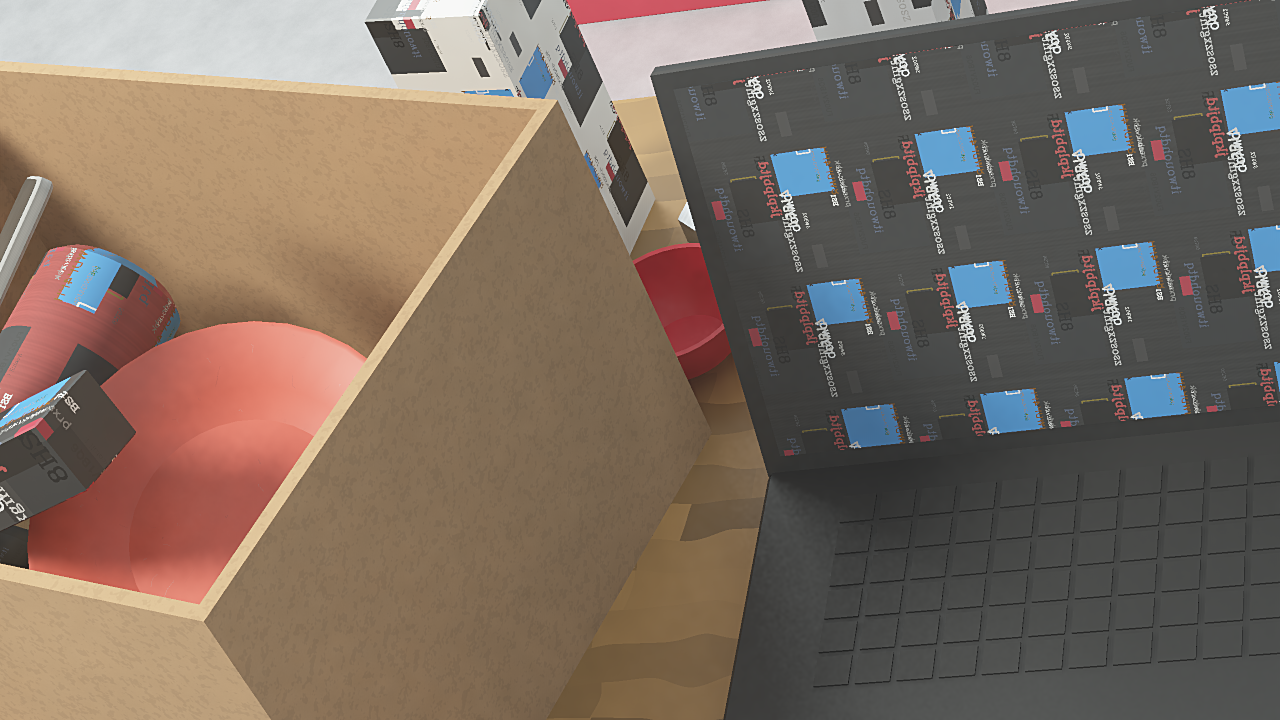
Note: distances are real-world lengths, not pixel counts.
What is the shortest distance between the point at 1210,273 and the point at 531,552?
32.5 cm

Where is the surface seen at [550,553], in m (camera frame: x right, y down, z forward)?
(-0.041, 0.088, 1.268)

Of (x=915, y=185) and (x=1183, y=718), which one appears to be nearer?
(x=1183, y=718)

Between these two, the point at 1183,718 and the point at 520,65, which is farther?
the point at 520,65

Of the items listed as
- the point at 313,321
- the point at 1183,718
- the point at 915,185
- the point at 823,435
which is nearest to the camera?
the point at 1183,718

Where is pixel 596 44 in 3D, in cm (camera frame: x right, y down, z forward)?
(-4.9, -35.8, 316.5)

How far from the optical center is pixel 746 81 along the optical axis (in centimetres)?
122.3

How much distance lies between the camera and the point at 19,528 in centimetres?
141.7

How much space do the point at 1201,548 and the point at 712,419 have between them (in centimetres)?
27.8

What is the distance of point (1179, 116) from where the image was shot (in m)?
1.179

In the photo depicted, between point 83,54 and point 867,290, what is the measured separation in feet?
7.970

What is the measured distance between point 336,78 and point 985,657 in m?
2.201

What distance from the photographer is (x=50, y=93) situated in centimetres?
140.7

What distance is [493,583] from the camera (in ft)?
4.044

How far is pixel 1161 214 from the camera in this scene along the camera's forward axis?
120.4 cm

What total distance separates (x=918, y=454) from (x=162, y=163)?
412 mm

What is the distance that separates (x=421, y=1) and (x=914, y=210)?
291mm

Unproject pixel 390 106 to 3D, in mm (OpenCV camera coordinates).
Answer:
(-115, -117, 1282)

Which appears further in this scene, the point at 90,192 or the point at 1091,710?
the point at 90,192

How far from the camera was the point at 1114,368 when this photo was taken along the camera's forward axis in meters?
1.249

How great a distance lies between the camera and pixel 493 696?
1.242 m

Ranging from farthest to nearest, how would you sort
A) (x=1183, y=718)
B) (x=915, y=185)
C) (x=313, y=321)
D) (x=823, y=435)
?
1. (x=313, y=321)
2. (x=823, y=435)
3. (x=915, y=185)
4. (x=1183, y=718)

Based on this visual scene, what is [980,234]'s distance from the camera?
123.2 centimetres
